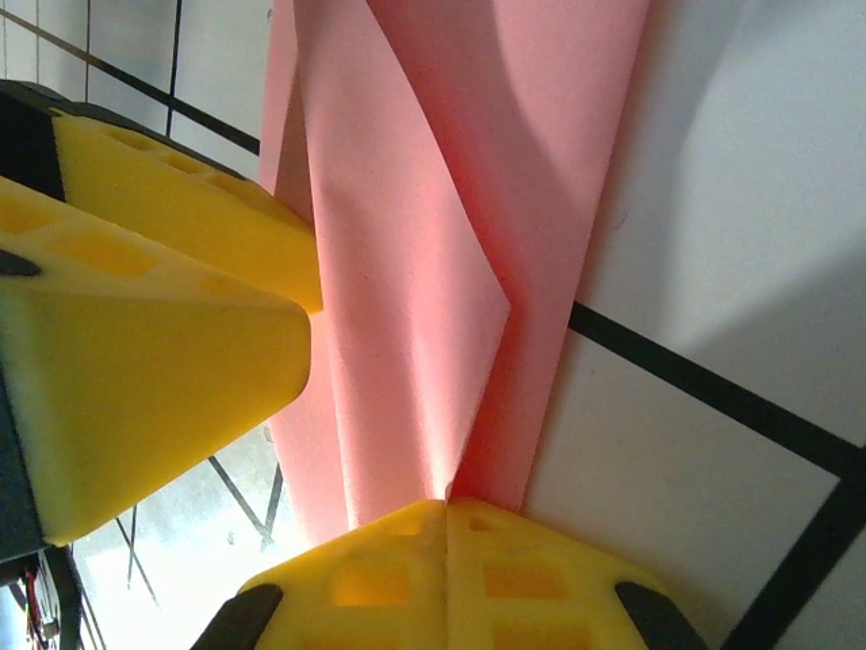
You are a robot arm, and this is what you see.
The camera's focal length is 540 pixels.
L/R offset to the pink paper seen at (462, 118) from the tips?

Right by 3 millimetres.

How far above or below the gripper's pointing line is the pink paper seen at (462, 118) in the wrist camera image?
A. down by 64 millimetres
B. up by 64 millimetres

B

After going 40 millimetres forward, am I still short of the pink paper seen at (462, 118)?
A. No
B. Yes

A

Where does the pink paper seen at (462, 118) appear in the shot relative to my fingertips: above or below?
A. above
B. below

A

